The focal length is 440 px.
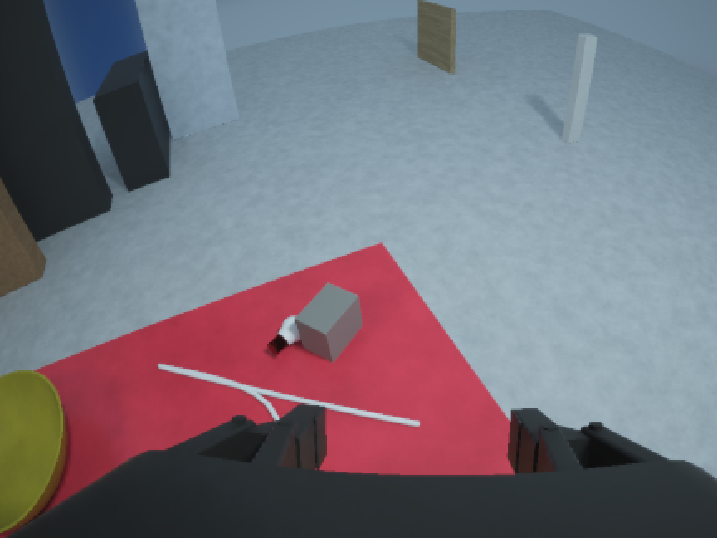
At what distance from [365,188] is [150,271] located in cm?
92.6

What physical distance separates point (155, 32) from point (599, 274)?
7.899 ft

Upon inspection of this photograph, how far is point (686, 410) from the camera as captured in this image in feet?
3.010

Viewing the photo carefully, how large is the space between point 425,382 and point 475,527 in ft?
1.035

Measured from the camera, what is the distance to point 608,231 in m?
1.474

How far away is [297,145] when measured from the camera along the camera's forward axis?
2150 millimetres

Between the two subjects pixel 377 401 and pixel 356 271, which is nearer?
pixel 377 401

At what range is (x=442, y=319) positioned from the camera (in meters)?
1.262

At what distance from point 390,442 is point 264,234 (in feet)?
4.581

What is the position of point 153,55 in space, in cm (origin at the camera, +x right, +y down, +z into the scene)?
(-114.8, -116.1, 204.9)

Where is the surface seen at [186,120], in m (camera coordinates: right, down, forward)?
(-1.026, -0.871, 2.369)

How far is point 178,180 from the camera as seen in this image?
204.3cm

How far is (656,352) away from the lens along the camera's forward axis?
42.09 inches

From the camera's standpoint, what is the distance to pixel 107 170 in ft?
7.466

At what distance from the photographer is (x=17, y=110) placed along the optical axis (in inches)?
56.38
